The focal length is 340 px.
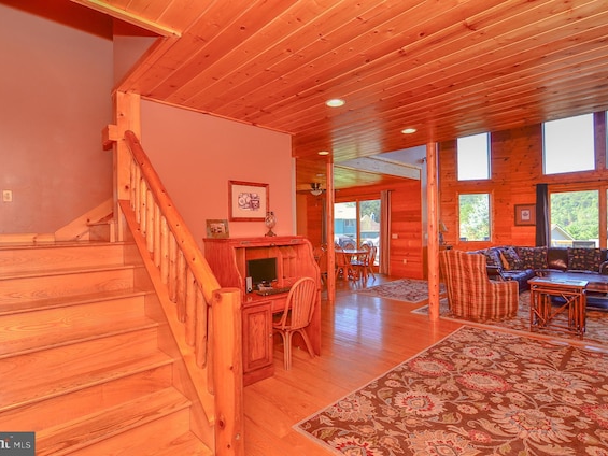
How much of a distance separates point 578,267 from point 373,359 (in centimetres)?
612

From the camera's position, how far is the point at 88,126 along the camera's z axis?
3.98 meters

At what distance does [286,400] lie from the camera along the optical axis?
8.67 ft

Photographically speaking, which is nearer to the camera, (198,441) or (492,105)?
(198,441)

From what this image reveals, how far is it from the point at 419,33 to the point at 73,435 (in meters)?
2.85

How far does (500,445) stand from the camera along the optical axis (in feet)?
6.71

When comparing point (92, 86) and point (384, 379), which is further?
point (92, 86)

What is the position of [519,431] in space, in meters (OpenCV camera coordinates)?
(1.39, 1.32, 2.18)

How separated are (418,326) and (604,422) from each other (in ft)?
7.66

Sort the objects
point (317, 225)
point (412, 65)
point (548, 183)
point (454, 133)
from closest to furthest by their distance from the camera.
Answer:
point (412, 65)
point (454, 133)
point (548, 183)
point (317, 225)

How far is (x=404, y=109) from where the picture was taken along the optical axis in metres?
3.47

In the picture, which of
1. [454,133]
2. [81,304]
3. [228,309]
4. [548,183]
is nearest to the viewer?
[228,309]

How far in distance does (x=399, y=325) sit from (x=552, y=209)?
6.73 m

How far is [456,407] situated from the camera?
249 centimetres

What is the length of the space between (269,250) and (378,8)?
2577mm

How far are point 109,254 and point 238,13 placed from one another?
1.91 meters

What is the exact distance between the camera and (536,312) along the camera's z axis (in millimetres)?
4376

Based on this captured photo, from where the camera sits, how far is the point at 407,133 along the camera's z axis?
14.5ft

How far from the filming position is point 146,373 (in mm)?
1914

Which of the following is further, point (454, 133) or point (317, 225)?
point (317, 225)

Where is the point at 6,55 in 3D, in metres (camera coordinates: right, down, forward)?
(-3.03, -1.76, 3.47)

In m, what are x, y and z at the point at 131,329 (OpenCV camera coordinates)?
(-1.03, 0.61, 2.03)

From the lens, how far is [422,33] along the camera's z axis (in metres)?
2.10
